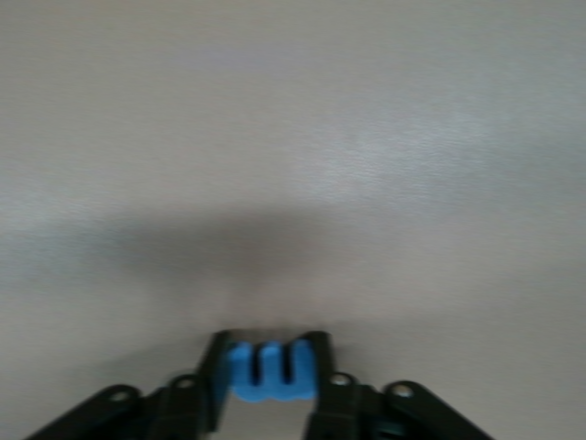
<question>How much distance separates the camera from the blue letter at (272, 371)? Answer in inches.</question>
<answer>Approx. 5.7 inches.</answer>
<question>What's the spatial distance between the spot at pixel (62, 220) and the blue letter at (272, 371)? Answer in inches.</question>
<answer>Approx. 4.3 inches.</answer>
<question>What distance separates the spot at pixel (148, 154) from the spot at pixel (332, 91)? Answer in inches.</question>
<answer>Approx. 3.2 inches.</answer>
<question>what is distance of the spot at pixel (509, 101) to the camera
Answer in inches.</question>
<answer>Approx. 5.8 inches.</answer>
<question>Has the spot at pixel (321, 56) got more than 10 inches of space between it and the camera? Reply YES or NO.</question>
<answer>NO.</answer>
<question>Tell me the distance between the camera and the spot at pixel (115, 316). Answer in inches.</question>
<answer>Approx. 6.0 inches.</answer>
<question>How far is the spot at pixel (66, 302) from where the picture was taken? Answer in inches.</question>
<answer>Approx. 6.0 inches.</answer>
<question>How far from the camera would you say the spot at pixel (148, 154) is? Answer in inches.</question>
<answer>Approx. 5.9 inches.</answer>
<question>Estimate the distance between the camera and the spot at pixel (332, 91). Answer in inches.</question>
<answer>Approx. 5.8 inches.</answer>
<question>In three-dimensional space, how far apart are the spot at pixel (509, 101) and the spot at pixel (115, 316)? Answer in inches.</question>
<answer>Approx. 7.5 inches.</answer>
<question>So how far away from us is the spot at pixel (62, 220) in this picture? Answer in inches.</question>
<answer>Approx. 5.9 inches.</answer>
